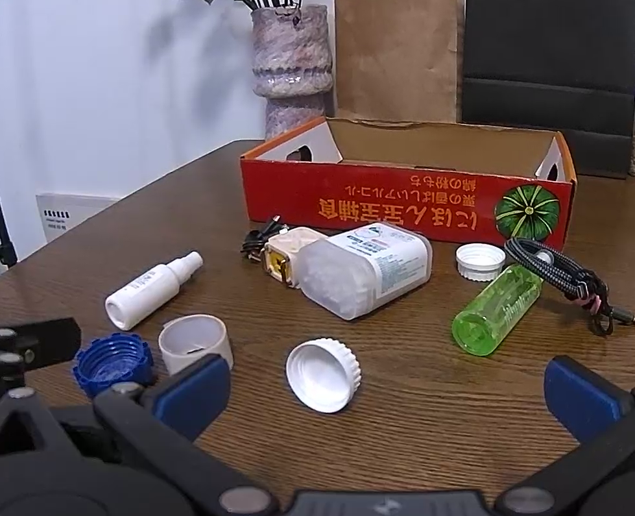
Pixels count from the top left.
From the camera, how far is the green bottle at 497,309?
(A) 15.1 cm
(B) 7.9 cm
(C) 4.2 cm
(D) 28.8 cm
(D) 28.8 cm
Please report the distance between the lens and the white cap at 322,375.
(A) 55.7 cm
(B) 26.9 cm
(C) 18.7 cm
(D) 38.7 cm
(B) 26.9 cm
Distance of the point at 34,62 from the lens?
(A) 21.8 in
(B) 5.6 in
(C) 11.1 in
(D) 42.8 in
(D) 42.8 in
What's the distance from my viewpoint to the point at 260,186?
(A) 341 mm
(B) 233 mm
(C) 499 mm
(C) 499 mm
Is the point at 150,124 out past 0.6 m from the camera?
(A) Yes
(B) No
(A) Yes
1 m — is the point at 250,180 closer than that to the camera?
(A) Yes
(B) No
(A) Yes
